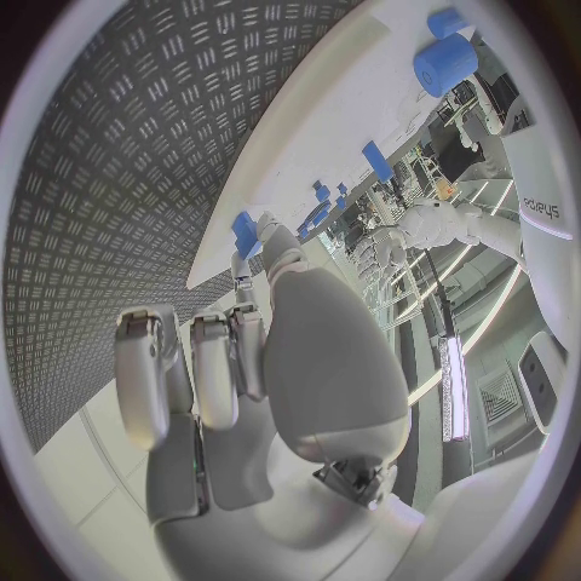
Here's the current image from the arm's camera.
From where the picture was taken, the spot at pixel column 233, row 157 is about 7.8 cm away.
The spot at pixel column 363, row 137 and the spot at pixel column 346, row 229 differ in depth, and the closer of them is the spot at pixel column 363, row 137.
In the real scene, the spot at pixel column 346, row 229 and the spot at pixel column 236, row 124 are separated by 225.3 cm, point to point.
